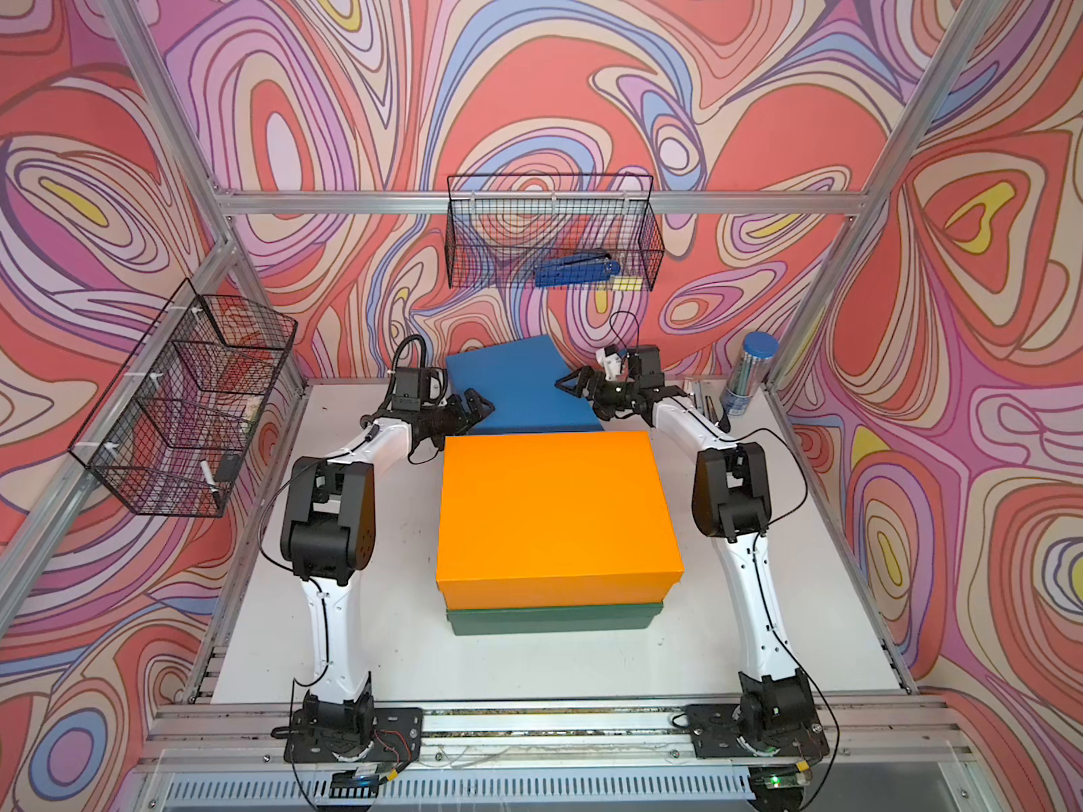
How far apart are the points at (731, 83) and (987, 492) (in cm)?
72.4
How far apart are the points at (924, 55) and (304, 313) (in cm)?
119.4
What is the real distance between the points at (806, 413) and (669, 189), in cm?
59.9
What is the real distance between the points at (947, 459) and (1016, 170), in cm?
40.1
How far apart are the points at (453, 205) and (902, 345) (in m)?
0.81
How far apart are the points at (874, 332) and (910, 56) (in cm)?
42.2
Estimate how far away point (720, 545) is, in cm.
70.0
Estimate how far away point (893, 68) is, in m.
0.77
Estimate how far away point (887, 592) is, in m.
0.90
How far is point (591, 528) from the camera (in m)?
0.72
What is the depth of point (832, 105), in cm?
81.2
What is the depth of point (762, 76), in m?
0.79
